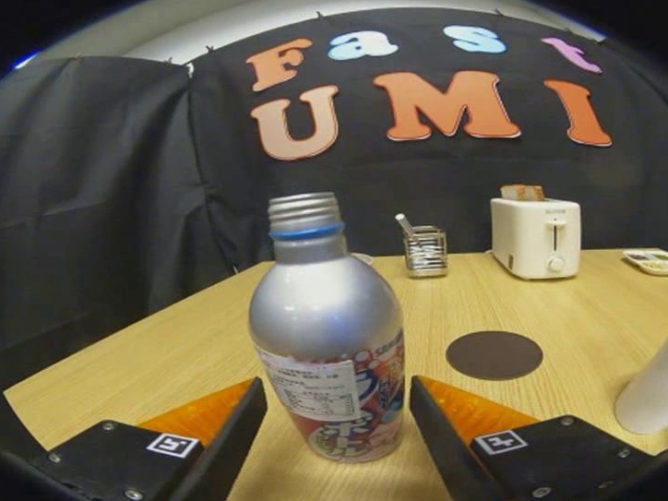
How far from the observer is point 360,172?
0.877 m

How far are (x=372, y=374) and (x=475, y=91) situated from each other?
2.904ft

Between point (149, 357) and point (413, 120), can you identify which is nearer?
point (149, 357)

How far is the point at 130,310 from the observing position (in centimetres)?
88.2

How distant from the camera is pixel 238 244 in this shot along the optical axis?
1.077m

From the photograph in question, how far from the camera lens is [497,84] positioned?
62.9 centimetres

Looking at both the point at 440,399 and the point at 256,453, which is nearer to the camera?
the point at 440,399

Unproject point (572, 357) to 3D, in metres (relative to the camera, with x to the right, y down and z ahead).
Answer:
(0.228, 0.107, 0.200)

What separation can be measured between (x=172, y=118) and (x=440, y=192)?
1.058 m

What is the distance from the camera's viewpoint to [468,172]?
0.748m

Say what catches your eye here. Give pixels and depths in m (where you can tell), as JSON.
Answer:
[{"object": "small clear holder", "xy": [424, 251]}, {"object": "silver aluminium bottle", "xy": [328, 322], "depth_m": 0.106}, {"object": "small tray", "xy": [657, 261]}, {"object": "round dark brown coaster", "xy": [494, 354], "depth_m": 0.243}, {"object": "wooden table", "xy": [209, 340], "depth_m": 0.373}, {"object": "white toaster", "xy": [535, 236], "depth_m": 0.399}]

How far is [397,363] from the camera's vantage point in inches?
4.83

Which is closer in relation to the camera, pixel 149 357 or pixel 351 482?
pixel 351 482

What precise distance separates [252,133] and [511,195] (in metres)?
0.873

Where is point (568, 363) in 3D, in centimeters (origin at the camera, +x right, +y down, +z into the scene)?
(21.8, 11.1, 19.4)

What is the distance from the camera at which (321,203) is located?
0.112m

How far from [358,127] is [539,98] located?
56.5 cm

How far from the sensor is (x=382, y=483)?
115 millimetres
